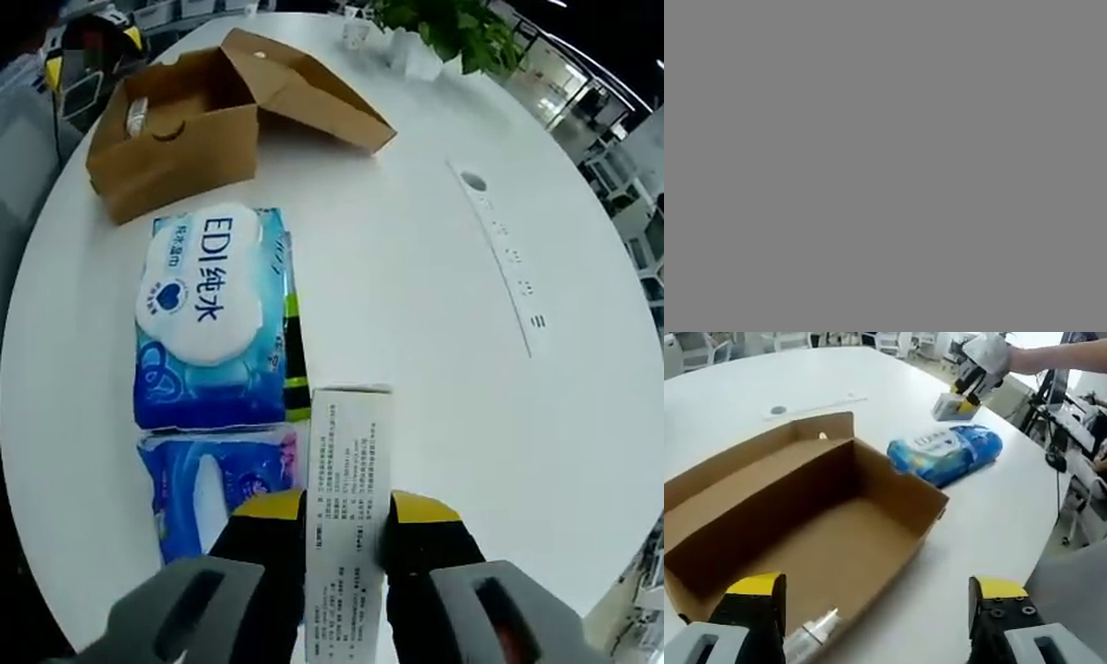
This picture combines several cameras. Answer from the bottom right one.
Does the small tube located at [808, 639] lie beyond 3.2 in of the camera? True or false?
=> True
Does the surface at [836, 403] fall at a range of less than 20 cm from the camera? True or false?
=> False
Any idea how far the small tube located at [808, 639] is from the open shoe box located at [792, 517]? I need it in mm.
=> 158 mm
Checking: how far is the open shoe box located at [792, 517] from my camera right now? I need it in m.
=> 0.283 m
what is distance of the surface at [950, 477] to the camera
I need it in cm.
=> 40.7 cm
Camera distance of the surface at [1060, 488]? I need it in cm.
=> 51.9 cm
